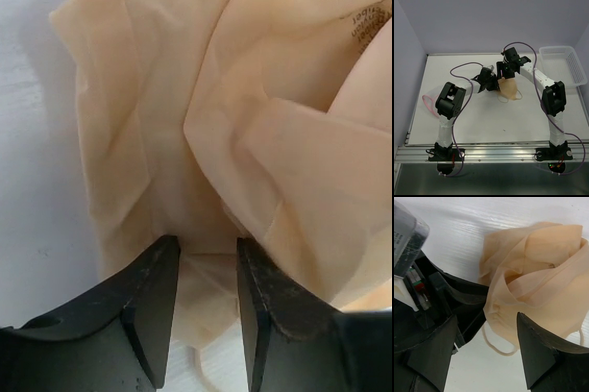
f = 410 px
Question: Distance of the surface at (100,198) from the lens, in inches? Roughly is fine.
Answer: That's 5 inches.

Question: Distance of the fabric at (303,122) from the lens, in inches? Roughly is fine.
Answer: That's 4 inches.

Question: Distance of the surface at (238,103) from the lens, in inches? Roughly is fine.
Answer: That's 4 inches.

Question: Distance of the surface at (207,260) from the lens, in inches? Roughly is fine.
Answer: That's 6 inches.

Question: Distance of the surface at (116,123) from the lens, in inches? Roughly is fine.
Answer: That's 5 inches.

Question: Distance of the surface at (349,214) from the lens, in inches? Roughly is fine.
Answer: That's 4 inches.

